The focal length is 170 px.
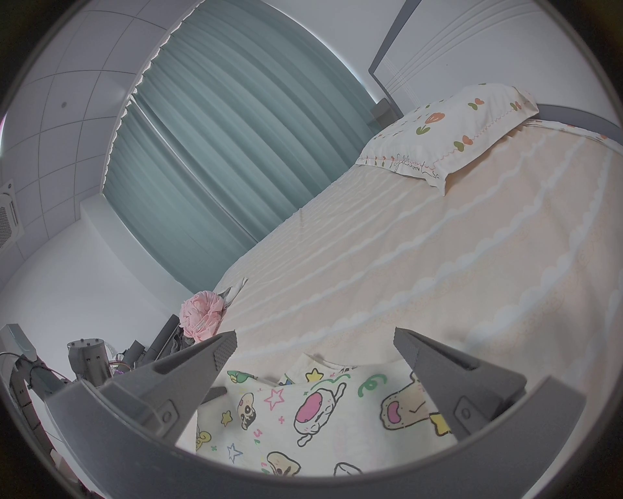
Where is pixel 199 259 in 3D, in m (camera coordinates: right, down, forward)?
(-1.445, 0.120, 1.940)

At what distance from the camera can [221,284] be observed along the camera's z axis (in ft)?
4.096

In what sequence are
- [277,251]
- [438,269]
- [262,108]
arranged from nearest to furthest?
[438,269] < [277,251] < [262,108]

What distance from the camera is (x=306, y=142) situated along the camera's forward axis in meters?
1.249

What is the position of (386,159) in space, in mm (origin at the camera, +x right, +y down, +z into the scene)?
(262, -312, 505)

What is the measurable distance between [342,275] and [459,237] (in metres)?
0.187

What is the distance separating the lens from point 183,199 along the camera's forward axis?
60.34 inches

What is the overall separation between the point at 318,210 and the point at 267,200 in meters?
0.910

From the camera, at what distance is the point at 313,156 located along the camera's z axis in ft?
4.288

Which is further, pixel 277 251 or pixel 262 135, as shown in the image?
pixel 262 135

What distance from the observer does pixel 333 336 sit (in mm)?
203

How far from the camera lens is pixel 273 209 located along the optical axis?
1.555 m

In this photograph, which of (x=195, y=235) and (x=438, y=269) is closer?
(x=438, y=269)

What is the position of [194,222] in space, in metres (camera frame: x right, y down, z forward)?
(-1.321, -0.315, 1.669)

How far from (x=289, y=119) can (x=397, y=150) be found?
1175 mm

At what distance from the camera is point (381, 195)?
0.405 meters

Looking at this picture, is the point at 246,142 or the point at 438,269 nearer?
the point at 438,269

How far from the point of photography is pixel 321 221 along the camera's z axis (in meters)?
0.604

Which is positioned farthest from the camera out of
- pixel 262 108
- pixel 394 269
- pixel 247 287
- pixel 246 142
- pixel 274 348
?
pixel 246 142

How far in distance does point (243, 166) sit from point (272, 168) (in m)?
0.266

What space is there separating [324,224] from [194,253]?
2038 mm

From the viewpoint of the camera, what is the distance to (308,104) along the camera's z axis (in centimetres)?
109.6

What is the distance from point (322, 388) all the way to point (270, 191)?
155.1 centimetres
